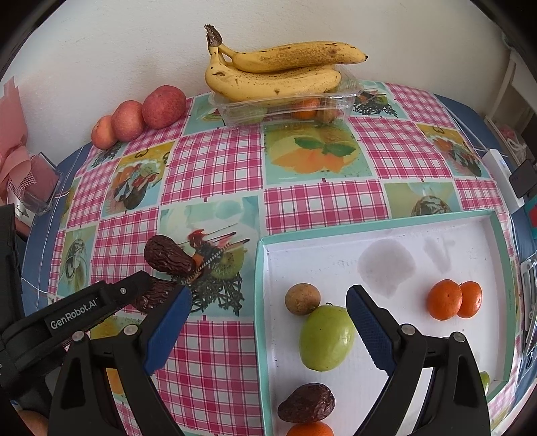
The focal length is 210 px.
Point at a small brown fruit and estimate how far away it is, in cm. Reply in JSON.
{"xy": [302, 298], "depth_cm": 14.0}
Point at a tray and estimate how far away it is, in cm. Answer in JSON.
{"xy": [289, 264], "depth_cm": 17.3}
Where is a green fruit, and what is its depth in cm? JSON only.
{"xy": [329, 332], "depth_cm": 11.7}
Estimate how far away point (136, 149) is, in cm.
27.4
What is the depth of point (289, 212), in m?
0.191
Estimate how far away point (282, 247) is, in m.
0.173
